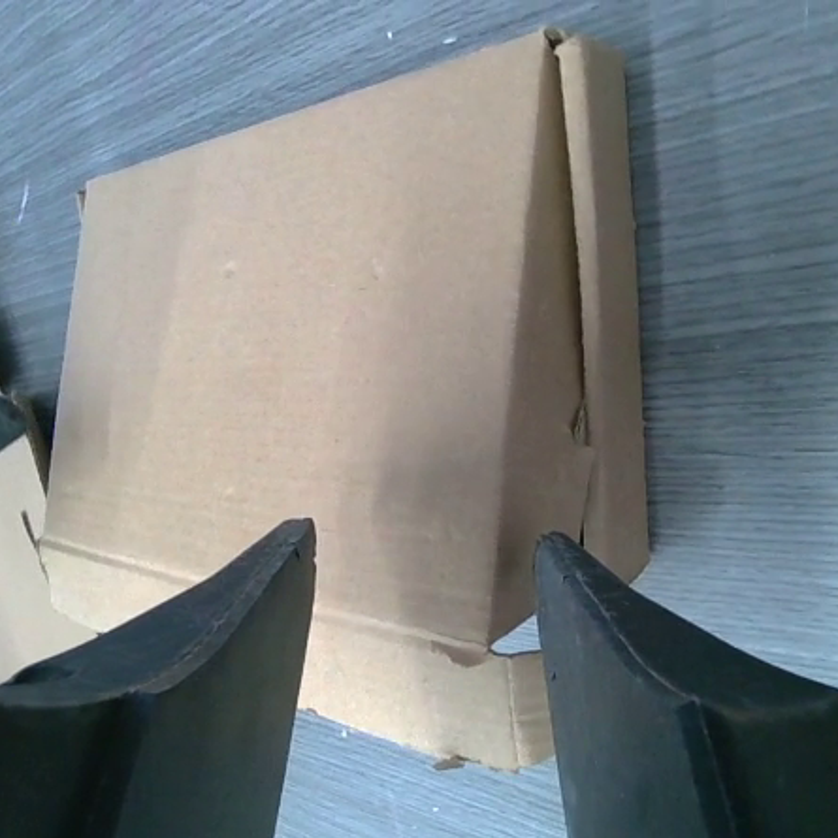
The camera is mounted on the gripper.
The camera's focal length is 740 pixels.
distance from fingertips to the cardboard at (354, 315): 0.061 m
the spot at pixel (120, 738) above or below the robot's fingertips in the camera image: below
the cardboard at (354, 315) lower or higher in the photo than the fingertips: higher
